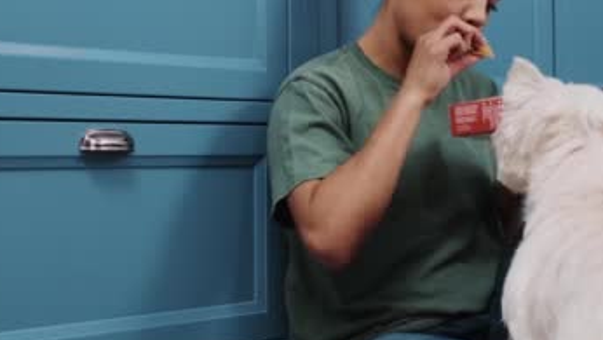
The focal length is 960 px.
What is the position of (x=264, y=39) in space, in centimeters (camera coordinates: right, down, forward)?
(-6, -22, 158)

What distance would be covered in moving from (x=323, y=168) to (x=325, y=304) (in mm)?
239

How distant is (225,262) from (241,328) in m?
0.11

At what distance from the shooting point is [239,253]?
61.3 inches

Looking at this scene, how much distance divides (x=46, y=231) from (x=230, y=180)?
12.3 inches

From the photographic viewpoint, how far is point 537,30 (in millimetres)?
2056

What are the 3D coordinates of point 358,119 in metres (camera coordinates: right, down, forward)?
(0.08, -0.07, 1.38)

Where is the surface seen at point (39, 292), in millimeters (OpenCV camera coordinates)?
(-365, 170, 1359)

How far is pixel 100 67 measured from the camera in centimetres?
140

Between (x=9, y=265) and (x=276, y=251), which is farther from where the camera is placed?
(x=276, y=251)

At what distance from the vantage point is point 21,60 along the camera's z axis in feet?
4.35

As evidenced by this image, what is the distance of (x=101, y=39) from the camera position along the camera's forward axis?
1.41 meters

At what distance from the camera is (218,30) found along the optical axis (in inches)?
60.3

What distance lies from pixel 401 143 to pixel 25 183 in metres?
0.52

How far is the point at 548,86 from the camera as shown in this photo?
1.11 m

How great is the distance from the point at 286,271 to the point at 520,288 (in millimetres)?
629

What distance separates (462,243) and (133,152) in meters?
0.50

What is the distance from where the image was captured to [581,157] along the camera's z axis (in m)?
1.06

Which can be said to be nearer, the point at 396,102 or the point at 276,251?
the point at 396,102

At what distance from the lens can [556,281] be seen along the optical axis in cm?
94
